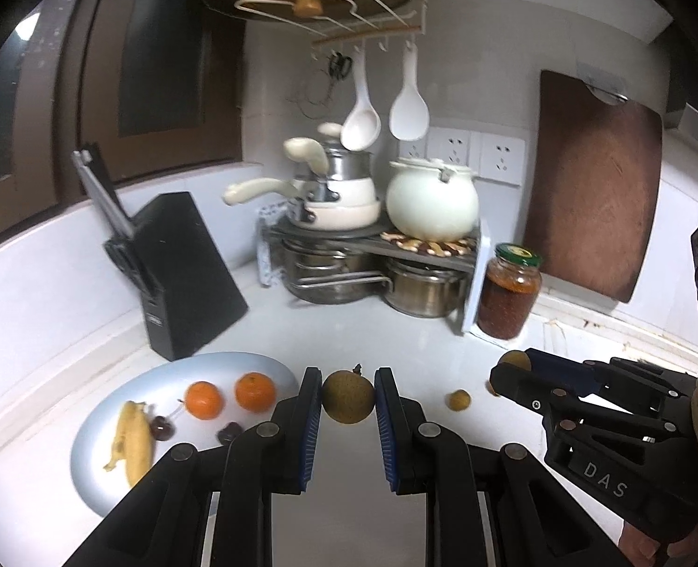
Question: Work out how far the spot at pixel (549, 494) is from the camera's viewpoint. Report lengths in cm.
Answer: 4.3 cm.

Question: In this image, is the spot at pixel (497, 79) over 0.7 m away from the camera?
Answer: No.

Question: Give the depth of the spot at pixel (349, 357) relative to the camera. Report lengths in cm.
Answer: 39.9 cm.

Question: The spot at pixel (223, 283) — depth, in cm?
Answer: 41.8 cm.

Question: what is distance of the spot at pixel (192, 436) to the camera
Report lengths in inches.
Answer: 9.9 in.

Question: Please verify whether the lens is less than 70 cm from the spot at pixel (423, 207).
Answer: Yes.

